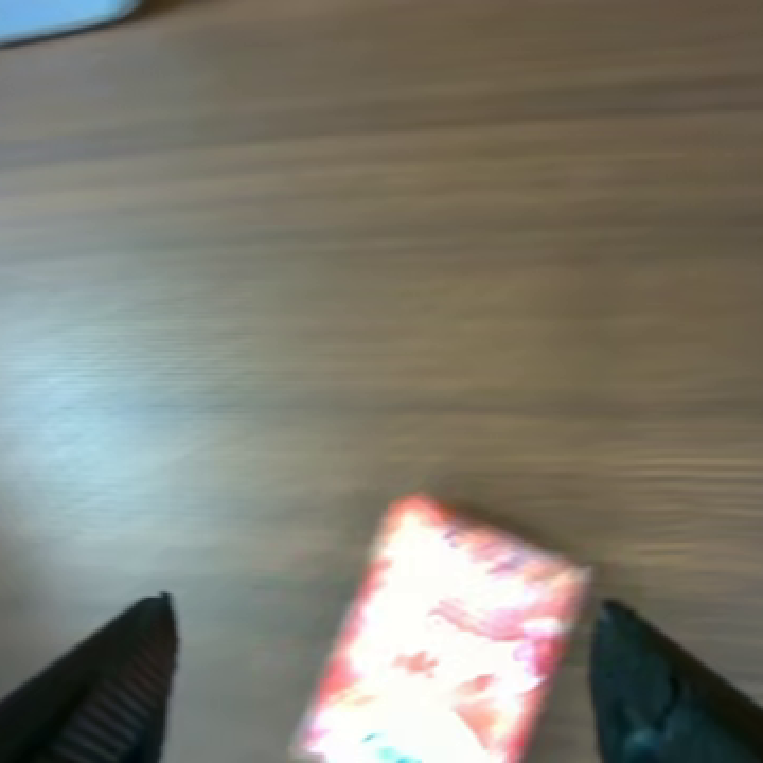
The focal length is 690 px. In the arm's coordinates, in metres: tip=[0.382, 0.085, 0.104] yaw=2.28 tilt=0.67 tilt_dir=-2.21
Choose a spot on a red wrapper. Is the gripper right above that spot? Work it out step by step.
Red wrapper: pixel (446, 655)
Going straight down, the gripper lands at: (438, 589)
Error right in the image ≈ 0.002 m
Error up in the image ≈ -0.016 m
Image right, in the arm's axes = (cos(yaw), sin(yaw)) = (cos(2.28), sin(2.28)) = (-0.651, 0.759)
Image up, in the arm's axes = (-sin(yaw), cos(yaw)) = (-0.759, -0.651)
Move = error right × image right + error up × image up = 0.002 × (-0.651, 0.759) + (-0.016) × (-0.759, -0.651) = (0.011, 0.012) m
Goal = tip + move = (0.382, 0.085) + (0.011, 0.012) = (0.393, 0.097) m
Distance to move = √(0.011² + 0.012²) = 0.016 m
Lined up (within 0.02 m)? 0.016 < 0.02, so yes
